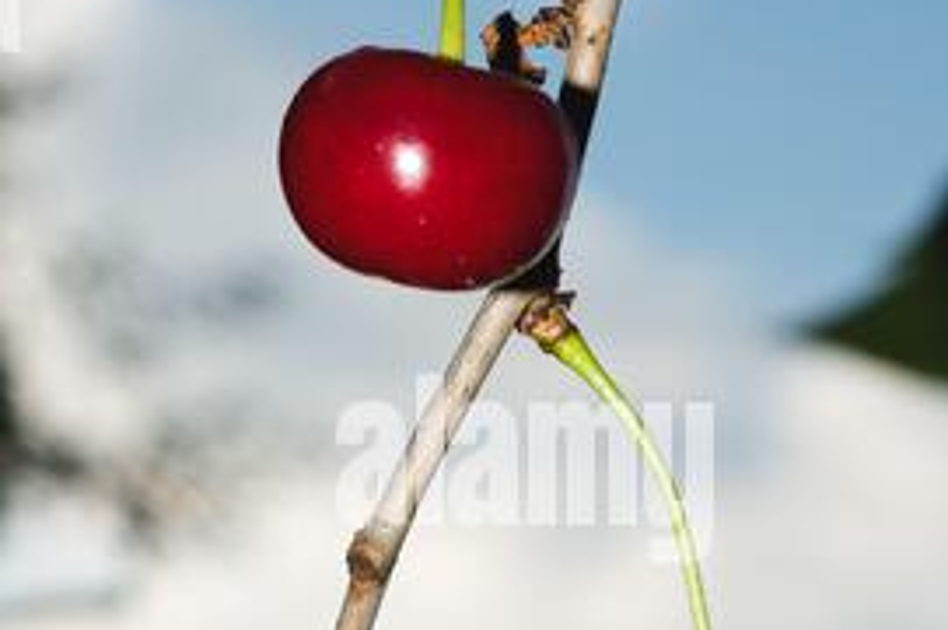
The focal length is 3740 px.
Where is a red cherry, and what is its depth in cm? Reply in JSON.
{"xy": [425, 169], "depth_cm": 26.2}
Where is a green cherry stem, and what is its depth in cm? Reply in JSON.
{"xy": [697, 603], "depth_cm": 27.0}
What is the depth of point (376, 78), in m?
0.267
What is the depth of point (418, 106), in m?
0.265
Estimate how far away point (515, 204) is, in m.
0.260
